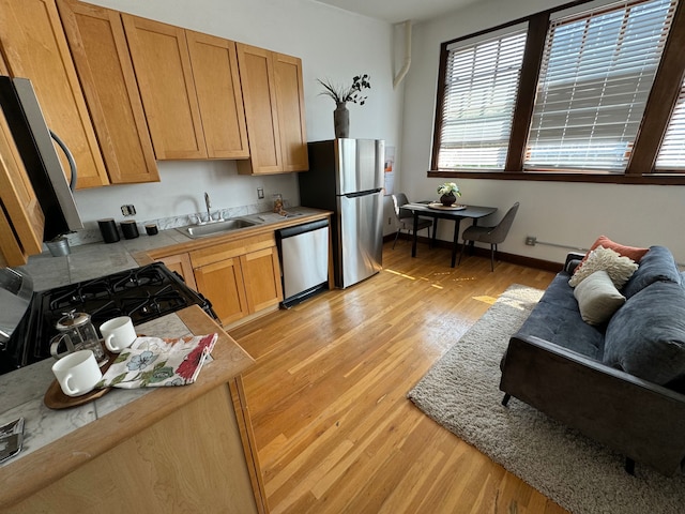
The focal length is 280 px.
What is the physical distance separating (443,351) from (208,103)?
8.62ft

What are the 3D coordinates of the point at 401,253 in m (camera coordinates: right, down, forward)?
(0.90, -0.06, 4.25)

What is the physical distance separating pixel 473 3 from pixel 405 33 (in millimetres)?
843

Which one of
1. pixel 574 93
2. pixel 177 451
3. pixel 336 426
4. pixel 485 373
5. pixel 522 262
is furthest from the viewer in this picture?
pixel 522 262

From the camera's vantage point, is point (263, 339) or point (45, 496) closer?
point (45, 496)

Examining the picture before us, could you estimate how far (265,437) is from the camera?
1548 millimetres

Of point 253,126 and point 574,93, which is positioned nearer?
point 253,126

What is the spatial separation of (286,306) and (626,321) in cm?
241

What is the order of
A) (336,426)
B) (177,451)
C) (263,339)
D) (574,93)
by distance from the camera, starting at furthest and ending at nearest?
1. (574,93)
2. (263,339)
3. (336,426)
4. (177,451)

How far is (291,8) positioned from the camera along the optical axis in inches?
109

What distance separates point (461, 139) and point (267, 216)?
2885 mm

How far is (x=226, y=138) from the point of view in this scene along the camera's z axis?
232 cm

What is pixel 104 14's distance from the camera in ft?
5.57

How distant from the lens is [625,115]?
8.89 ft

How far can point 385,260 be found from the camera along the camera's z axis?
4.00 metres

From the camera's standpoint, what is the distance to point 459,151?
12.9 ft

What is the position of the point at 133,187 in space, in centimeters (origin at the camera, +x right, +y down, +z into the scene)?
(-167, -55, 224)

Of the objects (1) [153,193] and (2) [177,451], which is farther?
(1) [153,193]

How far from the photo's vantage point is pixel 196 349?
32.9 inches

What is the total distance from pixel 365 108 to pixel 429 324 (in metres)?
2.91

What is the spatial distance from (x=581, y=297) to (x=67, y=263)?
3.24 metres

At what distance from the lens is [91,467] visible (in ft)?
2.12

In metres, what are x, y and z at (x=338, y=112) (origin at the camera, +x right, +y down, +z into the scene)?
(-0.04, -1.44, 2.81)
